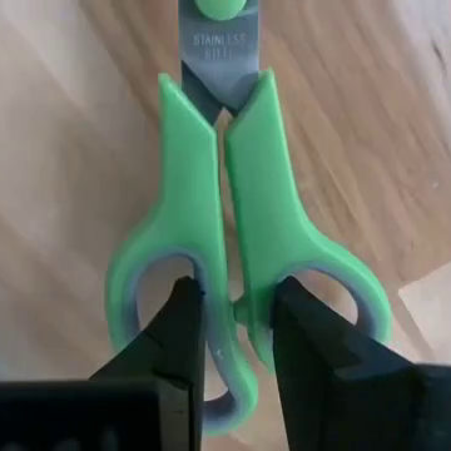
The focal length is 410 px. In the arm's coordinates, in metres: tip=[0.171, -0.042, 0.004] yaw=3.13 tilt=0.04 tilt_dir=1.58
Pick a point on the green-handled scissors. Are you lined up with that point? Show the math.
Green-handled scissors: at (286, 248)
Where the gripper would land: (230, 266)
Gap right in the picture ≈ 0.011 m
Gap up in the picture ≈ 0.017 m
Picture right, in the arm's axes = (cos(yaw), sin(yaw)) = (cos(3.13), sin(3.13)) = (-1.000, 0.012)
Picture up, in the arm's axes = (-sin(yaw), cos(yaw)) = (-0.012, -1.000)
Move = gap right * picture right + gap up * picture up = 0.011 * (-1.000, 0.012) + 0.017 * (-0.012, -1.000) = (-0.011, -0.017) m
Target = tip + move = (0.171, -0.042) + (-0.011, -0.017) = (0.160, -0.059) m
Distance to move = sqrt((-0.011)^2 + (-0.017)^2) = 0.02025 m
Lined up (within 0.02 m)? 0.02025 >= 0.02, so no
